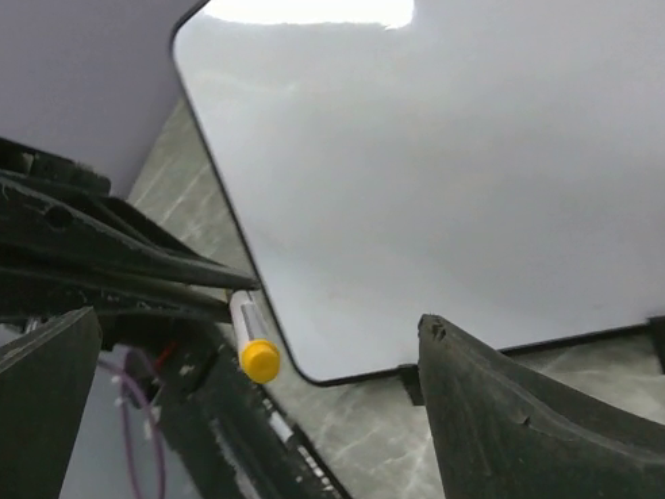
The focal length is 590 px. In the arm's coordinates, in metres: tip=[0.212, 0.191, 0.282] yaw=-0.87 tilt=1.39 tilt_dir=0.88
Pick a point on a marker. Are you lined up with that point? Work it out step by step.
Marker: pixel (260, 361)
Spot straight below the gripper: (275, 331)
Offset right in the image ~ -0.004 m
Offset up in the image ~ -0.007 m
Image right, in the arm's axes = (cos(yaw), sin(yaw)) = (cos(-0.87), sin(-0.87)) = (0.645, -0.764)
Image up, in the arm's axes = (-sin(yaw), cos(yaw)) = (0.764, 0.645)
Move = offset right * image right + offset up * image up = -0.004 * (0.645, -0.764) + (-0.007) * (0.764, 0.645) = (-0.008, -0.001) m
New position = tip + move = (0.212, 0.191) + (-0.008, -0.001) = (0.204, 0.190) m
Distance to move = sqrt((-0.008)**2 + (-0.001)**2) = 0.008 m
Lined up (within 0.02 m)? 0.008 < 0.02, so yes
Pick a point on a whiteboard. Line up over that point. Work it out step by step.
Whiteboard: pixel (518, 112)
Spot straight below the gripper: (275, 331)
Offset right in the image ~ 0.017 m
Offset up in the image ~ 0.153 m
Image right, in the arm's axes = (cos(yaw), sin(yaw)) = (cos(-0.87), sin(-0.87)) = (0.645, -0.764)
Image up, in the arm's axes = (-sin(yaw), cos(yaw)) = (0.764, 0.645)
Move = offset right * image right + offset up * image up = 0.017 * (0.645, -0.764) + 0.153 * (0.764, 0.645) = (0.128, 0.086) m
New position = tip + move = (0.212, 0.191) + (0.128, 0.086) = (0.340, 0.277) m
Distance to move = sqrt(0.128**2 + 0.086**2) = 0.154 m
Lined up before moving (within 0.02 m)? 0.154 >= 0.02, so no
